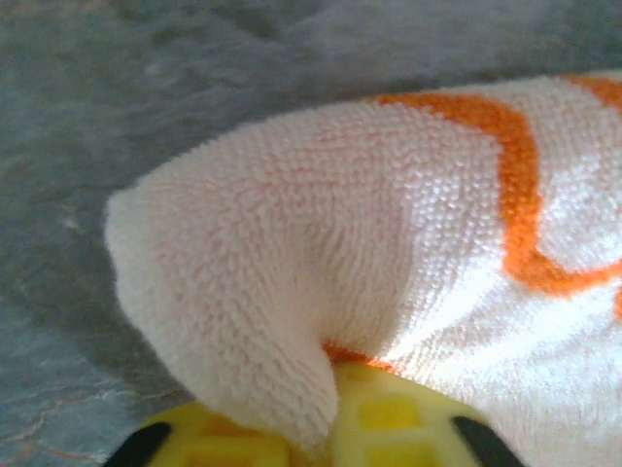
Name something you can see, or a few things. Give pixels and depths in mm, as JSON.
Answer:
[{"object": "table", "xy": [195, 78], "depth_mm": 59}, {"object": "towel", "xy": [388, 214], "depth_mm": 65}]

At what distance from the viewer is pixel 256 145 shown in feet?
0.20

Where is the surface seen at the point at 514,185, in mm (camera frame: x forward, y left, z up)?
(65, -36, 8)

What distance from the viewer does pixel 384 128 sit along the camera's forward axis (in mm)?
63

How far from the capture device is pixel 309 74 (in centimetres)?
6.2

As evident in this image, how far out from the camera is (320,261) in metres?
0.07

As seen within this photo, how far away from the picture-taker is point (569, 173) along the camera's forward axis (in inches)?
2.57

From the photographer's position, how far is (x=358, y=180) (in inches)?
2.46

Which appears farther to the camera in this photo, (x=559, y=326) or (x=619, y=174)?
(x=559, y=326)

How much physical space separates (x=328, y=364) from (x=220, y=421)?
0.02m

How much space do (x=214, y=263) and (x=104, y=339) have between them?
0.04 meters

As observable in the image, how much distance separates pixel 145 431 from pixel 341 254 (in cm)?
4.3

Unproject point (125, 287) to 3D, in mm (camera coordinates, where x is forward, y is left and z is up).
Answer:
(61, 29, -9)

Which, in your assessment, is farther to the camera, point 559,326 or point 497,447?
point 559,326

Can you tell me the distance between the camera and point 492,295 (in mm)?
77

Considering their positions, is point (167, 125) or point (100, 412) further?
point (100, 412)

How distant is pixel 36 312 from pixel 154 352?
2.3 cm

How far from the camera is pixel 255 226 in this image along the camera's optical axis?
0.06 metres
